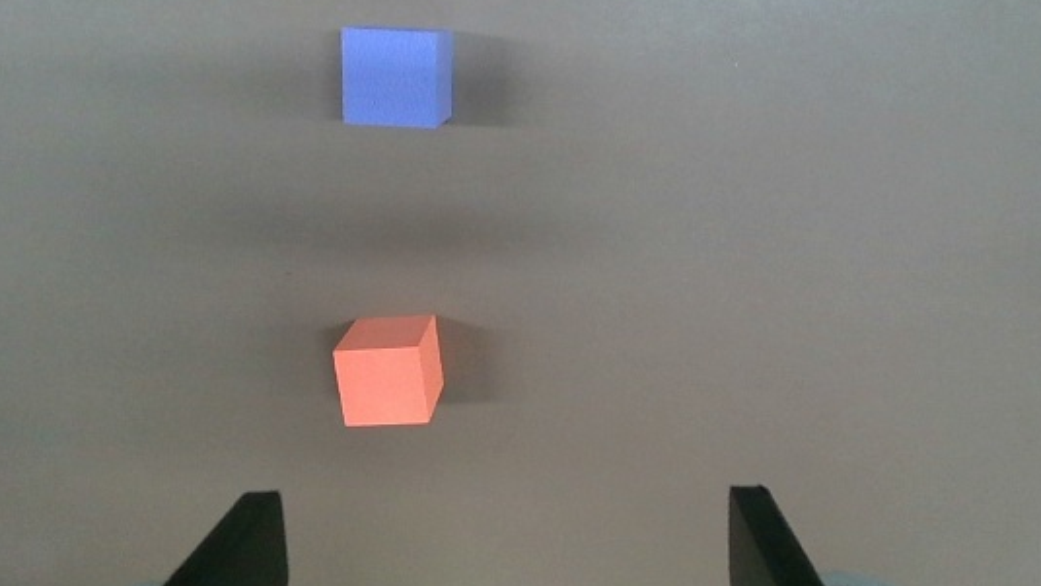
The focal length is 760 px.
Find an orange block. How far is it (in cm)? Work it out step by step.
Position in the image: (390, 368)
Endpoints: (387, 318), (391, 425)
Apparent size = √((391 − 387)² + (425 − 318)²) = 107 px
Physical size ≈ 7.8 cm
Depth = focal length × physical size ÷ apparent size = 760 × 7.8 ÷ 107 = 55.4 cm
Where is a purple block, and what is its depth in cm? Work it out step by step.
Position in the image: (395, 76)
Endpoints: (396, 30), (396, 125)
Apparent size = 125 − 30 = 95 px
Physical size ≈ 5.9 cm
Depth = focal length × physical size ÷ apparent size = 760 × 5.9 ÷ 95 = 47.2 cm
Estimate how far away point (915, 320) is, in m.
0.567
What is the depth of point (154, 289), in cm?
57.8
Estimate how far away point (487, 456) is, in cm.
61.2
